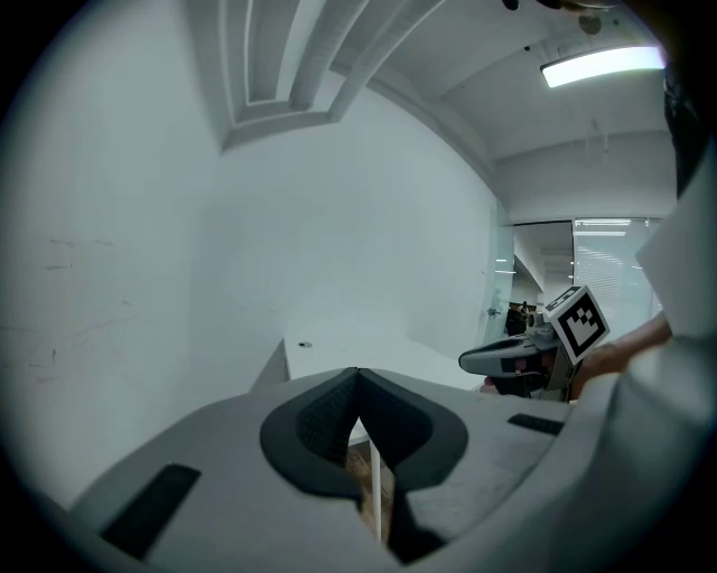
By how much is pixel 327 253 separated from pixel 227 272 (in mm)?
485

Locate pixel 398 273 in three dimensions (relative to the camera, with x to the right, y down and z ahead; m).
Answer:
(0.259, -0.086, 1.068)

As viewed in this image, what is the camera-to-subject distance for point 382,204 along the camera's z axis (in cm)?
97.2

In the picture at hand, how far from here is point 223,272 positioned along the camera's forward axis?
64.2 centimetres

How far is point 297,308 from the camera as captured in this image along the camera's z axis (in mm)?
808

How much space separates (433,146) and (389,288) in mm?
1342

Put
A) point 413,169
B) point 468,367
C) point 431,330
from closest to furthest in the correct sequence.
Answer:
point 468,367 < point 413,169 < point 431,330

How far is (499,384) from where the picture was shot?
171mm

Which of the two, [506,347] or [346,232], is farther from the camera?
[346,232]

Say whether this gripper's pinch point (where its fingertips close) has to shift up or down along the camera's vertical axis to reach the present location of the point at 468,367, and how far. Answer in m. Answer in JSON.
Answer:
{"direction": "down", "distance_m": 0.052}

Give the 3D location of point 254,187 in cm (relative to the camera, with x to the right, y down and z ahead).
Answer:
(-48.7, -47.2, 65.9)

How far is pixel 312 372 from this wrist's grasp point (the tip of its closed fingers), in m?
0.520

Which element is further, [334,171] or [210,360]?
[334,171]

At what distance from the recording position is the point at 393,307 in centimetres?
107.8

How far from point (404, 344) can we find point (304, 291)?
674 mm

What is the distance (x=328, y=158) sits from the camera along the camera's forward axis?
797 mm

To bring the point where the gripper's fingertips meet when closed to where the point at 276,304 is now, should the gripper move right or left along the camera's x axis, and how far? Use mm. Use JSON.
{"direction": "left", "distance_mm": 400}

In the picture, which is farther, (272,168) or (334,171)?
(334,171)

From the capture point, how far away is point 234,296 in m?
0.672

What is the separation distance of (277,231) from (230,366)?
0.705 metres

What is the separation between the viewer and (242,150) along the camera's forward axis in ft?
1.964

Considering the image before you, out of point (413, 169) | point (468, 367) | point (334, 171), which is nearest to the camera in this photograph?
point (468, 367)

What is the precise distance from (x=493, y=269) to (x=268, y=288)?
90.60 inches

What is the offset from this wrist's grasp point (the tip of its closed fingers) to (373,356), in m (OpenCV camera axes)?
(0.065, 0.273, 0.647)

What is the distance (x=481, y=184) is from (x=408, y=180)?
1.339 metres

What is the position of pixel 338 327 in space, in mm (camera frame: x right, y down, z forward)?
(-106, 224, 917)

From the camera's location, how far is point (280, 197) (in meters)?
0.720
